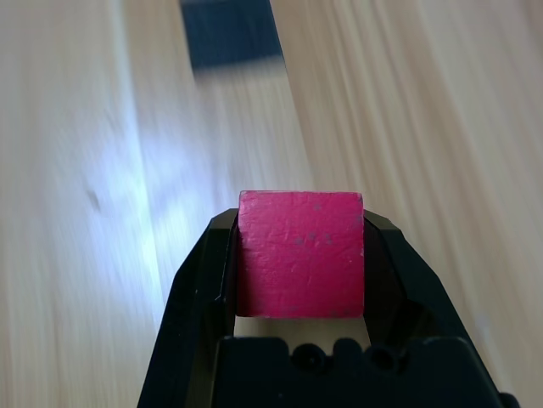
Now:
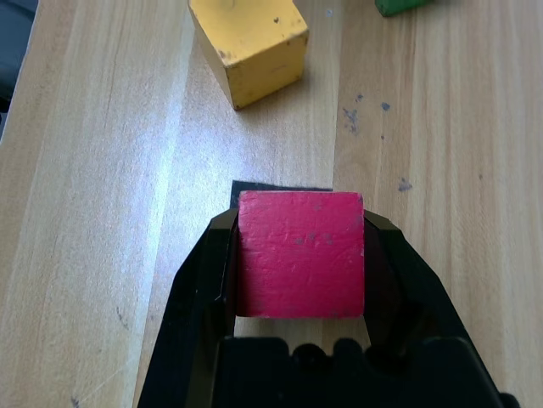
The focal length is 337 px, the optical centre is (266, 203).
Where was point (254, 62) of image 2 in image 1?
out of view
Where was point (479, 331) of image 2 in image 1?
[408, 41]
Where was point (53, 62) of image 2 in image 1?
out of view
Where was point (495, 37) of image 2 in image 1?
out of view
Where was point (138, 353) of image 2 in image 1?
[135, 136]
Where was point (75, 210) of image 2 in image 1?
[39, 46]
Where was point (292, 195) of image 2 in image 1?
moved
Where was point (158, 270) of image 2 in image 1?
[131, 71]
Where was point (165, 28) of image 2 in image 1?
out of view
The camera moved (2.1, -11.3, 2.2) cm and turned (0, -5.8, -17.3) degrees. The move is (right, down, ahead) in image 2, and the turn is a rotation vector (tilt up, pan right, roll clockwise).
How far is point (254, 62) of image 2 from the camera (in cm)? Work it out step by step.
Same point in image 1: out of view, so can't triangulate
Estimated depth ≈ 14.6 cm
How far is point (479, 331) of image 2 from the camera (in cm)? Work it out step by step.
Same point in image 1: (408, 41)
Lens distortion: small
With the camera's turn undone = (408, 41) rotated by (0, 5.8, 17.3) degrees = (495, 89)
Shift in y = 89 - 331 = -242 px
Pixels from centre = 89 - 203 = -114 px
Depth = (focal length * move down - pixels from centre * move ahead) / shift = (337 * (-11.3) - (-114) * 2.2) / (-242) = (-3808.1 - (-250.8)) / (-242) = -3557.3 / (-242) = 14.7 cm
